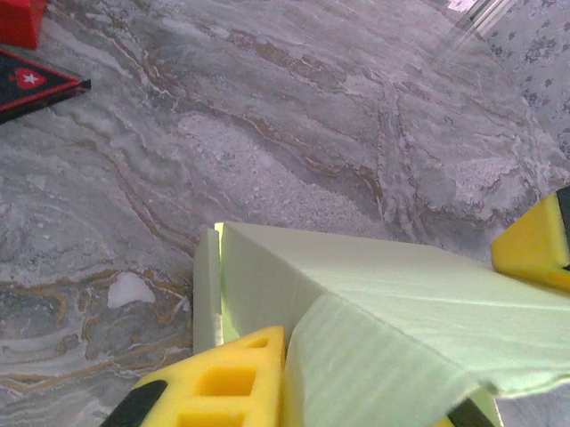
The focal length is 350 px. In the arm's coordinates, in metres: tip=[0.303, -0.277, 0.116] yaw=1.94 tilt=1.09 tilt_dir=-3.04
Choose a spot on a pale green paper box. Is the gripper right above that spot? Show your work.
Pale green paper box: pixel (383, 338)
Where the gripper would land: (294, 345)
Gap right in the picture: about -0.005 m (as if seen from straight overhead; perspective puts the point's pixel right of the landing spot)
Gap up in the picture: about -0.008 m
Picture right, in the arm's axes = (cos(yaw), sin(yaw)) = (cos(1.94), sin(1.94)) = (-0.361, 0.933)
Picture up, in the arm's axes = (-sin(yaw), cos(yaw)) = (-0.933, -0.361)
Move = gap right * picture right + gap up * picture up = -0.005 * (-0.361, 0.933) + (-0.008) * (-0.933, -0.361) = (0.009, -0.002) m
New position = tip + move = (0.303, -0.277) + (0.009, -0.002) = (0.312, -0.279) m
Length of the move = sqrt(0.009^2 + (-0.002)^2) = 0.009 m
Lined up (within 0.02 m)? 0.009 < 0.02, so yes
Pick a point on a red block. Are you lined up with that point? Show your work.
Red block: pixel (20, 15)
Where the gripper would land: (294, 345)
Gap right in the picture: about -0.136 m
Gap up in the picture: about 0.179 m
Picture right, in the arm's axes = (cos(yaw), sin(yaw)) = (cos(1.94), sin(1.94)) = (-0.361, 0.933)
Picture up, in the arm's axes = (-sin(yaw), cos(yaw)) = (-0.933, -0.361)
Move = gap right * picture right + gap up * picture up = -0.136 * (-0.361, 0.933) + 0.179 * (-0.933, -0.361) = (-0.118, -0.192) m
New position = tip + move = (0.303, -0.277) + (-0.118, -0.192) = (0.185, -0.469) m
Length of the move = sqrt((-0.118)^2 + (-0.192)^2) = 0.225 m
Lined up (within 0.02 m)? 0.225 >= 0.02, so no
